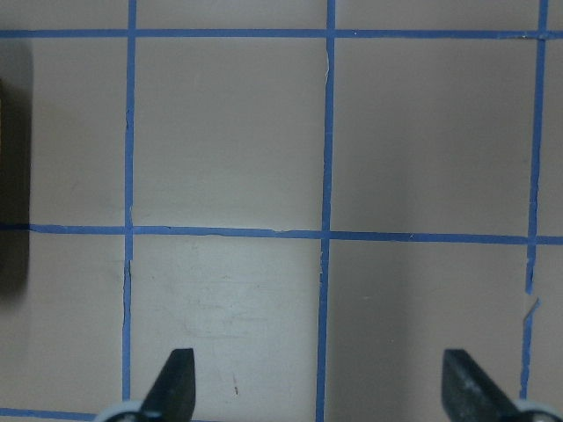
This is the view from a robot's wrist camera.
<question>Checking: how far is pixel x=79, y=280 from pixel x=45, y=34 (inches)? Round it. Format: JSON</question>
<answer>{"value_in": 12}</answer>
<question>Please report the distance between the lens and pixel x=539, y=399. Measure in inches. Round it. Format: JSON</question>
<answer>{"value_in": 20}</answer>
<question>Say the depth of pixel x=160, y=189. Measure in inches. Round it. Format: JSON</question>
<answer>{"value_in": 20}</answer>
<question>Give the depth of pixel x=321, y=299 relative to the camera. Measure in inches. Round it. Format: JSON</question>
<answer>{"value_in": 20}</answer>
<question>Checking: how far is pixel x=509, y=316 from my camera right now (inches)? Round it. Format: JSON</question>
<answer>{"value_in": 19}</answer>
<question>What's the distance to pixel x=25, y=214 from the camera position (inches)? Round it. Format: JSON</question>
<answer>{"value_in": 20}</answer>
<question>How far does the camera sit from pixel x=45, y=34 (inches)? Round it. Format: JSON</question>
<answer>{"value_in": 19}</answer>
